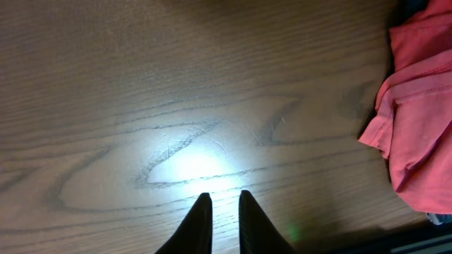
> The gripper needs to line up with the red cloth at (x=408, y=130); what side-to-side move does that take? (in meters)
Something like 0.181 m to the right.
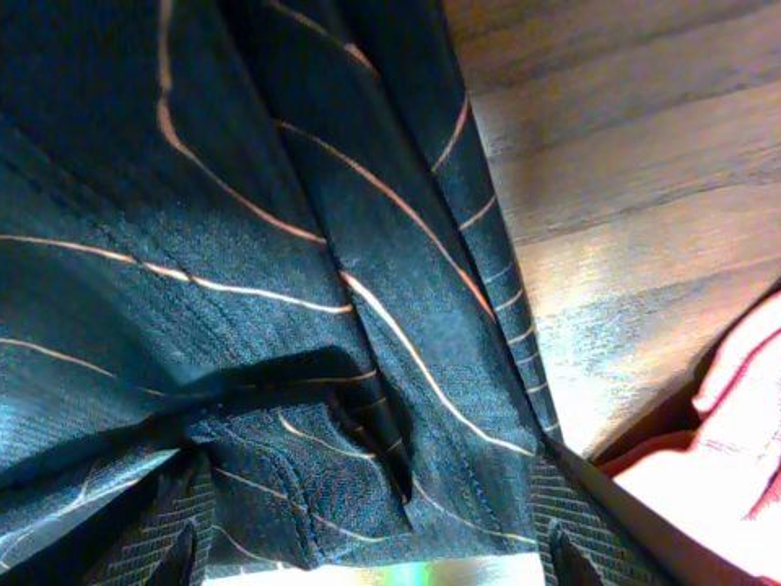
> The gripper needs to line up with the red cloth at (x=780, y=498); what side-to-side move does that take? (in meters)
Something like 0.076 m to the right.
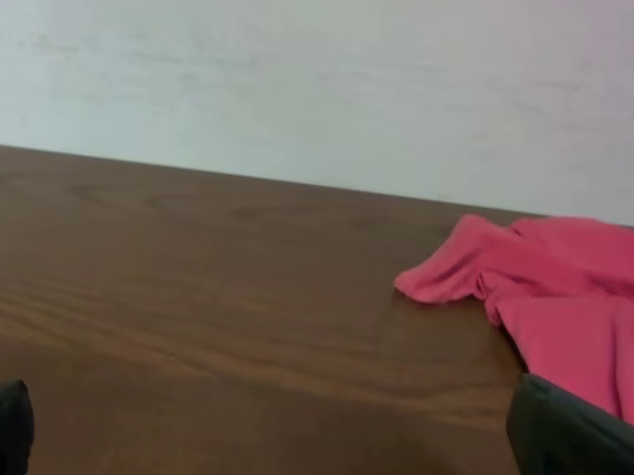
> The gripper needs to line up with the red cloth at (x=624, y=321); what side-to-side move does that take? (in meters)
Something like 0.248 m to the right.
